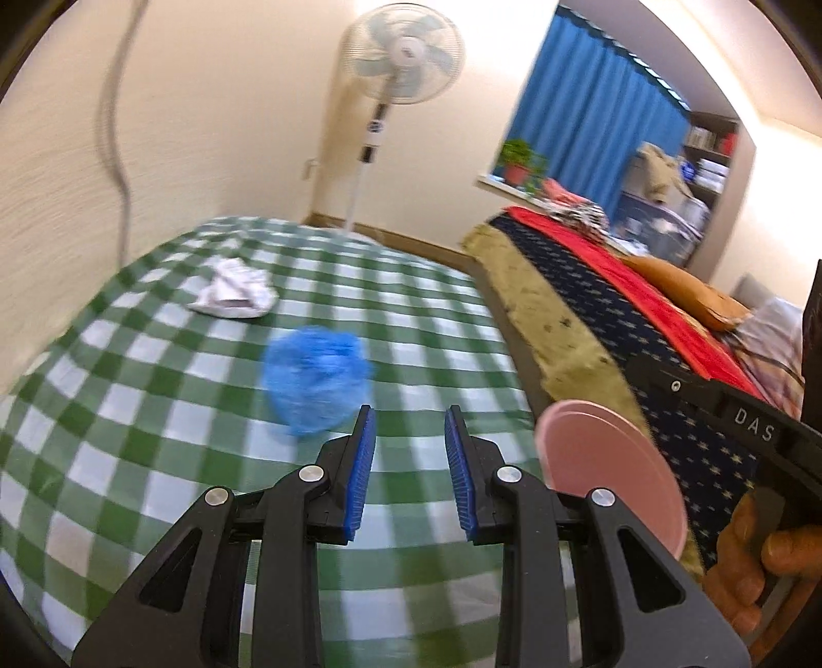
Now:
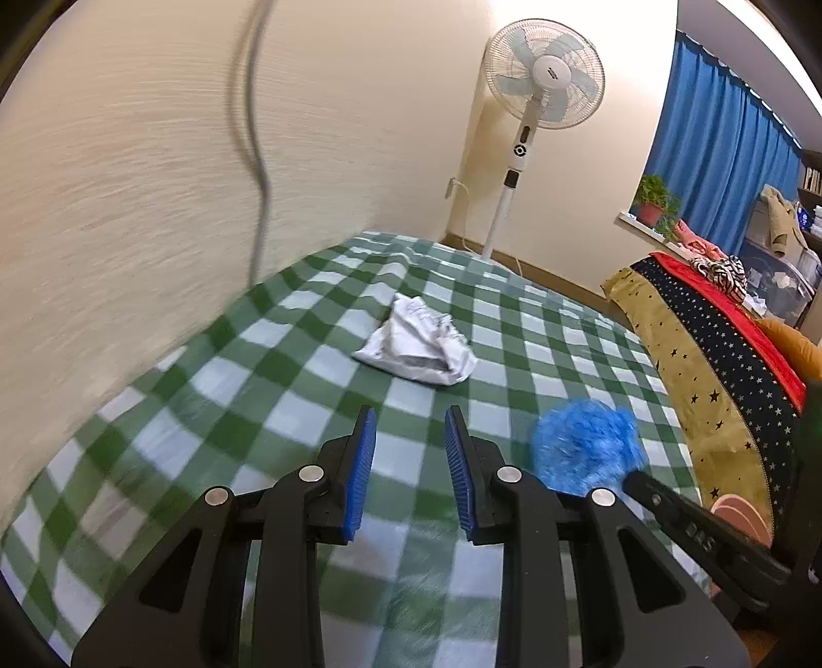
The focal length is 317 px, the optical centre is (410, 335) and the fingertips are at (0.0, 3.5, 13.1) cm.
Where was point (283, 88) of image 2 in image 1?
[142, 99]
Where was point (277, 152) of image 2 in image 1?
[137, 159]
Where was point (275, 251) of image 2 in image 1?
[137, 242]
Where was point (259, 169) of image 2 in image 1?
[122, 176]
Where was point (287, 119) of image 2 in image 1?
[146, 128]
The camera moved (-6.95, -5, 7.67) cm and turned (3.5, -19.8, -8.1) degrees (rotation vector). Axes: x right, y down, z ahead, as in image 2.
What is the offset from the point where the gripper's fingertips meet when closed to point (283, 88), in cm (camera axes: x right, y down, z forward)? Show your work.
Match in image 1: (142, 99)
Lens distortion: too large to triangulate
Depth ≈ 18.1 cm
Right of the camera ≈ -10.2 cm
Down from the camera ≈ -19.9 cm
From the fingertips = (right, down, depth) − fingertips = (-10.2, -19.9, 18.1) − (0.0, 3.5, 13.1) = (-10.2, -23.4, 5.0) cm
Is that point where the fingertips would close? no
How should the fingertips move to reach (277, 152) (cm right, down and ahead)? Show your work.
Match in image 1: (137, 159)
Lens distortion: too large to triangulate
Depth ≈ 22.0 cm
Right of the camera ≈ -11.4 cm
Down from the camera ≈ -15.6 cm
From the fingertips = (right, down, depth) − fingertips = (-11.4, -15.6, 22.0) − (0.0, 3.5, 13.1) = (-11.4, -19.1, 8.9) cm
Is that point where the fingertips would close? no
